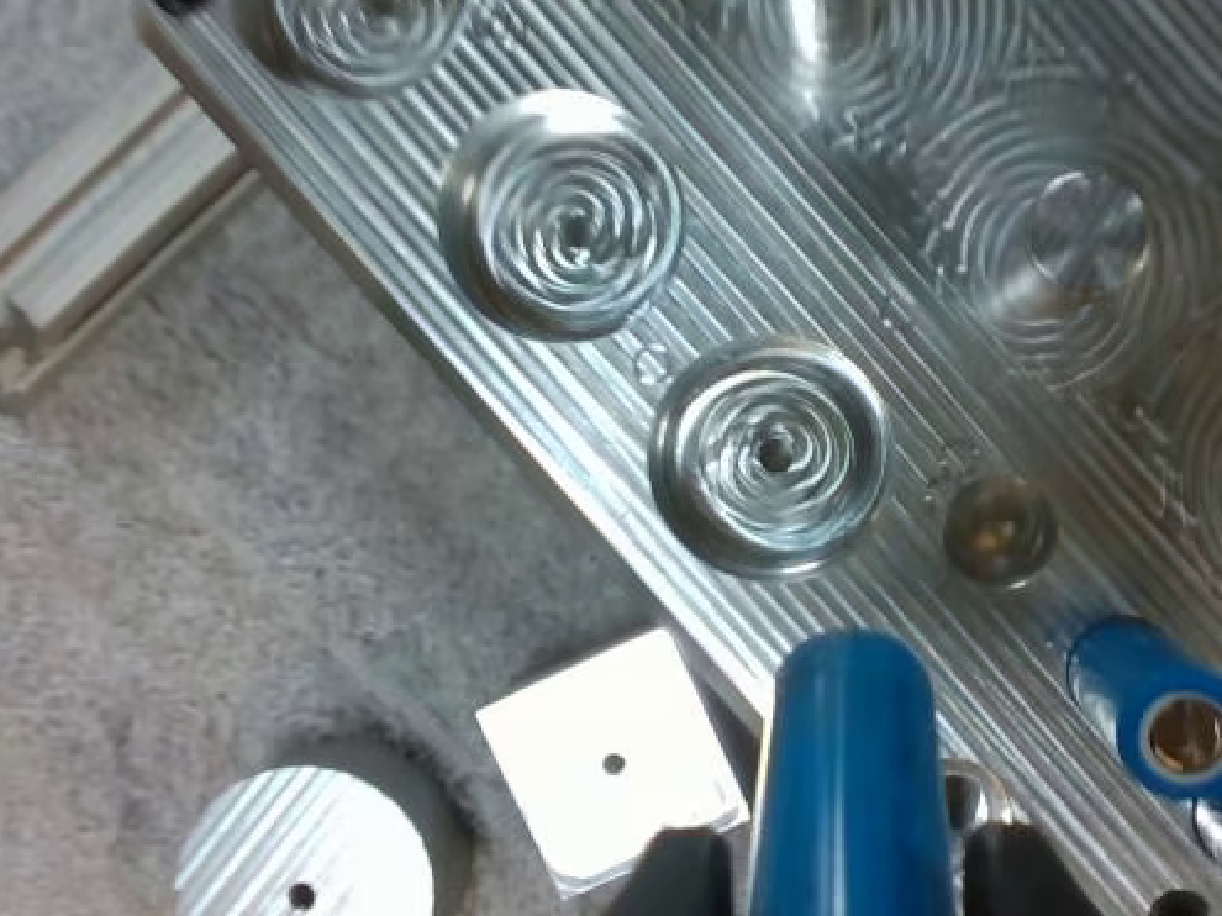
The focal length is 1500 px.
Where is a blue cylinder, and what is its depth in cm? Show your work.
Pixel: (1178, 727)
Endpoints: (1116, 751), (1201, 665)
Size in the image = sqrt((1201 - 1116)^2 + (751 - 665)^2) = 121 px
Physical size ≈ 1.6 cm
Distance = focal length * physical size / size in the image = 1500 * 1.6 / 121 = 19.8 cm
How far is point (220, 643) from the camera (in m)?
0.312
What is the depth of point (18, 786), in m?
0.315
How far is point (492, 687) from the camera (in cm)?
31.0
